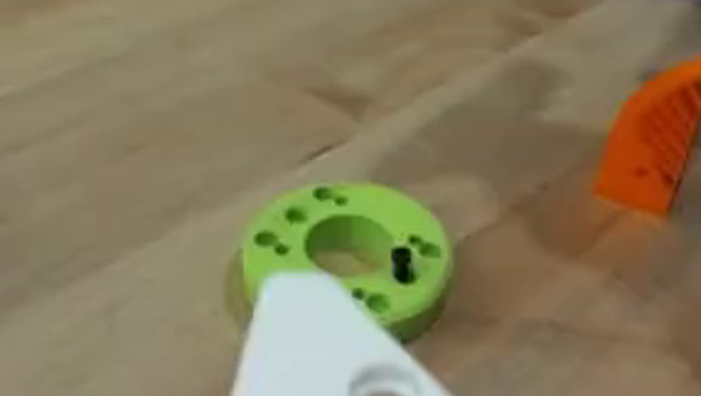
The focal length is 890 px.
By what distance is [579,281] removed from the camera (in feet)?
1.313

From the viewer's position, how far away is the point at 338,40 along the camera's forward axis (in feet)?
1.785

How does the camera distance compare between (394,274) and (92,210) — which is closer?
(394,274)

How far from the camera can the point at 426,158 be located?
46.3 cm

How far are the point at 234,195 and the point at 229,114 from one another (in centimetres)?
6.5

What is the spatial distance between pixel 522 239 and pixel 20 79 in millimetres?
276

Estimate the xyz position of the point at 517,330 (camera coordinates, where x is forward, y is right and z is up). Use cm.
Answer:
(37.7, 7.1, -5.7)

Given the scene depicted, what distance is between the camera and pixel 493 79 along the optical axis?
0.522 meters

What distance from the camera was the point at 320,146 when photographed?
0.465 meters

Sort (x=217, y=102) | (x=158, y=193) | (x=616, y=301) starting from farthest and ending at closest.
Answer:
(x=217, y=102) > (x=158, y=193) > (x=616, y=301)

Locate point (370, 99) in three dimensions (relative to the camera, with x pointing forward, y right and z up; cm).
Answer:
(49.9, 1.2, 5.5)

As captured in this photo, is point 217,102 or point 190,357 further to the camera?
point 217,102

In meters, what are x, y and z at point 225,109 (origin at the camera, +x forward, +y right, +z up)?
(0.485, -0.065, 0.047)

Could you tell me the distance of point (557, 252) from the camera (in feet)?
1.361

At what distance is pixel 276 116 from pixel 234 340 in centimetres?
15.3

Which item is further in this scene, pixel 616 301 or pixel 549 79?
pixel 549 79

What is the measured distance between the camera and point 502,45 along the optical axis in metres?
0.555

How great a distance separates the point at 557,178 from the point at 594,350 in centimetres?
11.4

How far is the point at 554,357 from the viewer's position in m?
0.366

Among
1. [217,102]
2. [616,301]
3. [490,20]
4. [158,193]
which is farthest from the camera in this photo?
[490,20]

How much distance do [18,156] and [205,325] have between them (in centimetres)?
14.2

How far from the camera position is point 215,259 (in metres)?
0.401

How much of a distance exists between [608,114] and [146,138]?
0.831 feet
